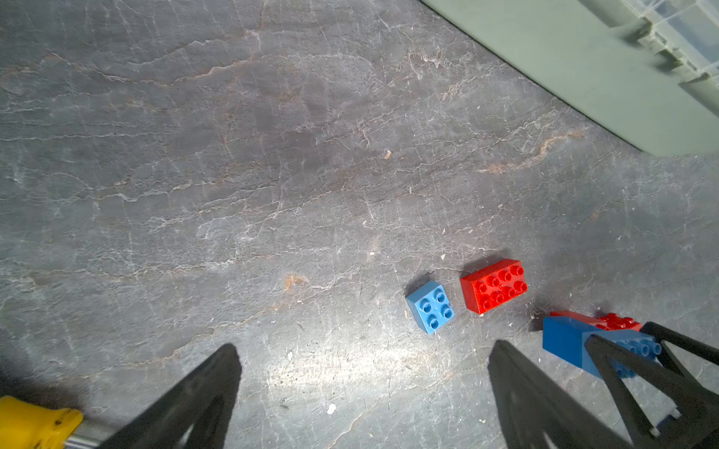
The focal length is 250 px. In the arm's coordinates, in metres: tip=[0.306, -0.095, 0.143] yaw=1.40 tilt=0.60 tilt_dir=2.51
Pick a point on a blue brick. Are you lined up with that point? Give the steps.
Blue brick: pixel (430, 307)
Where the gripper would land if lowered straight down: (318, 290)
Offset right in the image: about 0.097 m
Offset up in the image: about -0.018 m
Image right, in the arm's axes = (cos(yaw), sin(yaw)) = (cos(1.40), sin(1.40)) = (0.170, 0.985)
Image up, in the arm's axes = (-sin(yaw), cos(yaw)) = (-0.985, 0.170)
Move = offset right * image right + offset up * image up = 0.097 * (0.170, 0.985) + (-0.018) * (-0.985, 0.170) = (0.034, 0.092) m
Target = tip + move = (0.306, -0.095) + (0.034, 0.092) = (0.340, -0.003) m
Distance to move = sqrt(0.034^2 + 0.092^2) = 0.098 m
Lined up (within 0.02 m)? 0.098 >= 0.02, so no
